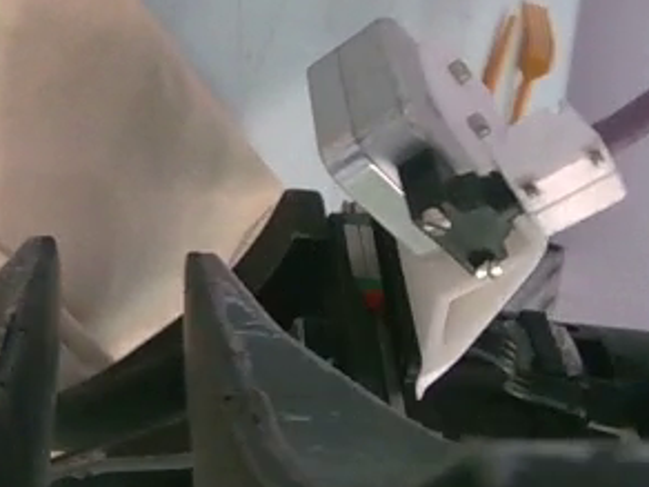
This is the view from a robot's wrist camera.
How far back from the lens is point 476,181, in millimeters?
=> 200 mm
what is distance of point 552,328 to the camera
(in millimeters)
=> 278 mm
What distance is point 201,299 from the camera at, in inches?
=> 4.8 in
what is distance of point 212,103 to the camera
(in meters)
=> 0.317 m
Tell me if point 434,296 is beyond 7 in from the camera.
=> Yes
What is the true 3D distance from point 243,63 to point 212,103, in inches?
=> 1.9 in
